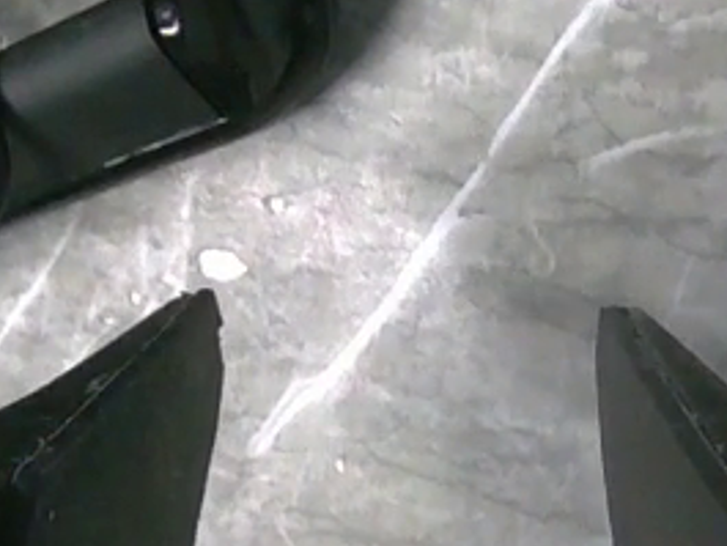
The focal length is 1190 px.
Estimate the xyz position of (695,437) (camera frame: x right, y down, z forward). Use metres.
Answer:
(0.027, 0.013, 0.098)

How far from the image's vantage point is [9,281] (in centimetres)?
21.8

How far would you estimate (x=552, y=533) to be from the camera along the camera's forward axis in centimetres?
18.7

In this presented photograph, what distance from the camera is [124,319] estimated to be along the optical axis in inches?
8.26

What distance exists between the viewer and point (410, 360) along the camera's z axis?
0.619ft

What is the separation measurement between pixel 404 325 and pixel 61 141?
0.193 feet

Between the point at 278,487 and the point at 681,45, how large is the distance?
100 mm

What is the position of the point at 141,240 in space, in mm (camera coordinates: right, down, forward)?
(-37, -6, 203)

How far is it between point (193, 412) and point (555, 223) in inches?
2.50

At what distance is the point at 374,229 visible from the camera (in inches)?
7.27

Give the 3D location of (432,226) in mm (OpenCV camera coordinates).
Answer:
(11, -7, 181)

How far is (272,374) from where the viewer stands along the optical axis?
7.87 inches

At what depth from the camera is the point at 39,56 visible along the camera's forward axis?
6.88 inches

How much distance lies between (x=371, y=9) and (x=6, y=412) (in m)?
0.09

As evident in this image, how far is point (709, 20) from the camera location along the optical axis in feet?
0.51

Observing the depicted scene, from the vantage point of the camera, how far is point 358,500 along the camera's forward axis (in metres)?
0.20
